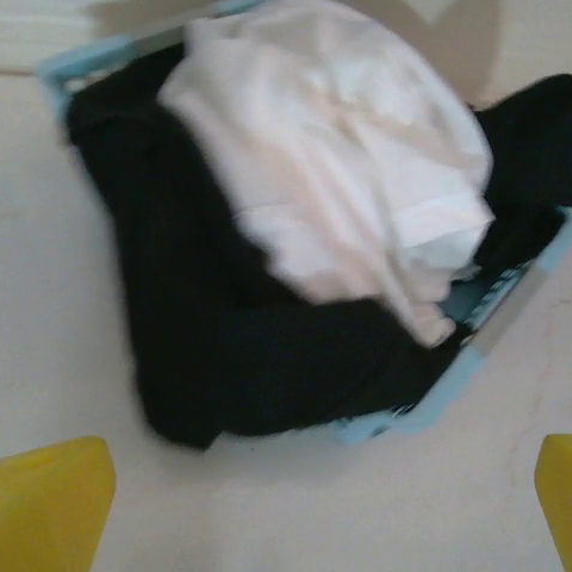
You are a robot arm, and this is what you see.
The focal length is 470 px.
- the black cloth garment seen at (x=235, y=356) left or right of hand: left
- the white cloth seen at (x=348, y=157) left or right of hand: right
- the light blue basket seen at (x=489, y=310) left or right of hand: right
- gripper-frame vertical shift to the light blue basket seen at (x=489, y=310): 5.6 cm down
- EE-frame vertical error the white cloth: 3.0 cm up
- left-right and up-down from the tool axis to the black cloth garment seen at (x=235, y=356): 3.3 cm left, then 2.9 cm down
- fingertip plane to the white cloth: 16.1 cm
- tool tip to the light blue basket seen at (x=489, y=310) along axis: 16.5 cm
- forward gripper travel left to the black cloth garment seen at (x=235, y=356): 7.8 cm
